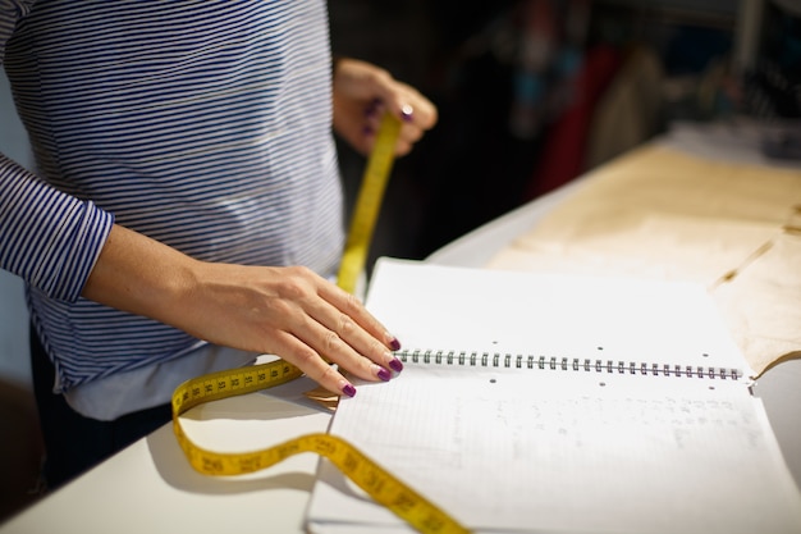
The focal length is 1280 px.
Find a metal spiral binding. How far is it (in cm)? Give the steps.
Location: (562, 363)
Endpoints: (396, 355), (741, 375)
Apparent size = sqrt((741 - 396)**2 + (375 - 355)**2) = 346 px
True size ~ 24.6 cm
Distance from the camera = focal length * true size / apparent size = 1280 * 24.6 / 346 = 91.0 cm
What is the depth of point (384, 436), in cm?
83.5
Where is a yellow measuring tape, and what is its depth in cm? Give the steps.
Location: (369, 204)
Endpoints: (344, 290), (392, 115)
Apparent size = sqrt((392 - 344)**2 + (290 - 115)**2) = 181 px
True size ~ 17.1 cm
Distance from the camera = focal length * true size / apparent size = 1280 * 17.1 / 181 = 120.9 cm
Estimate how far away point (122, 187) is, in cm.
96.9
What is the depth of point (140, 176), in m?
0.968
